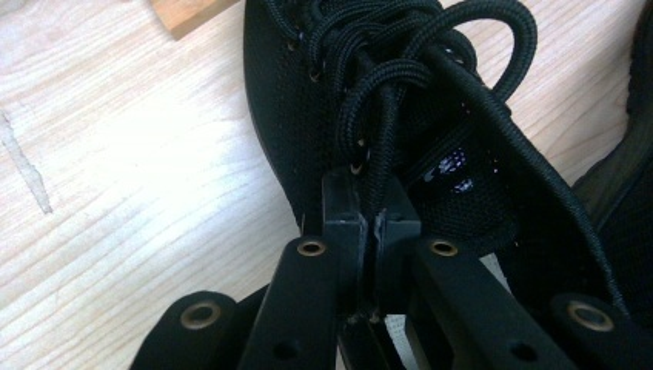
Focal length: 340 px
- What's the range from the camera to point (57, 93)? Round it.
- 20 cm
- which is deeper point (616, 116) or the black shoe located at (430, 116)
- point (616, 116)
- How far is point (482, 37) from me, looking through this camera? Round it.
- 19 cm
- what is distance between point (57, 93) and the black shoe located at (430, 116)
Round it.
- 22 cm
